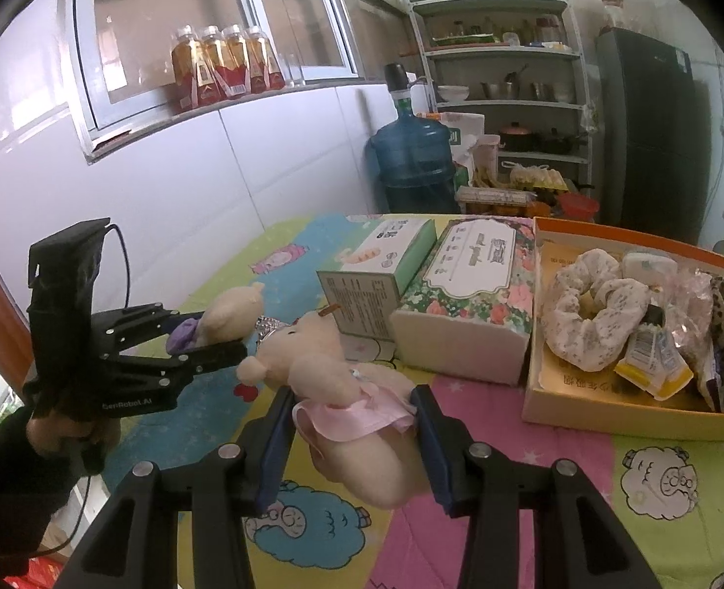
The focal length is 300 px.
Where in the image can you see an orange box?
(604, 408)

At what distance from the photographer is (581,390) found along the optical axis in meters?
0.15

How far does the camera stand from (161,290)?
38.1cm

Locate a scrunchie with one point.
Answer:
(594,315)

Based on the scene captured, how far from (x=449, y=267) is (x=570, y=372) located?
112mm

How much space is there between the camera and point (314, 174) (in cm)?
70.2

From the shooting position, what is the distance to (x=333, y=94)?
73.2 centimetres

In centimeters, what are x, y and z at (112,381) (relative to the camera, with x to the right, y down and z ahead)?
(-14.4, 4.7, 12.4)

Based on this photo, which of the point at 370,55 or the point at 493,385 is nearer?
the point at 493,385

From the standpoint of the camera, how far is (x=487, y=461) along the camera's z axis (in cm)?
6.5

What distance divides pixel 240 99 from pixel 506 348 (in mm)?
607

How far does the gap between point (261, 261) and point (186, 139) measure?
0.25 meters

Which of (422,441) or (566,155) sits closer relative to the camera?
(422,441)

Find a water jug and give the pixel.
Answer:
(417, 157)

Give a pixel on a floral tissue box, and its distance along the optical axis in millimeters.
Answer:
(471,290), 171 millimeters

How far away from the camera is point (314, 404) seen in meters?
0.10

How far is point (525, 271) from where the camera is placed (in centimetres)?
18.3

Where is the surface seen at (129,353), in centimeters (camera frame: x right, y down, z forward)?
(-32.4, 7.7, 32.2)

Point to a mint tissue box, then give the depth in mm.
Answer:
[384, 275], 196 mm

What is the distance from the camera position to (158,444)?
193mm

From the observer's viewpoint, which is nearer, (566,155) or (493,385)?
(493,385)

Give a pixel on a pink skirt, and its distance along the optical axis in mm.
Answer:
(359, 420), 97 mm

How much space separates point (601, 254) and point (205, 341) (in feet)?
1.02
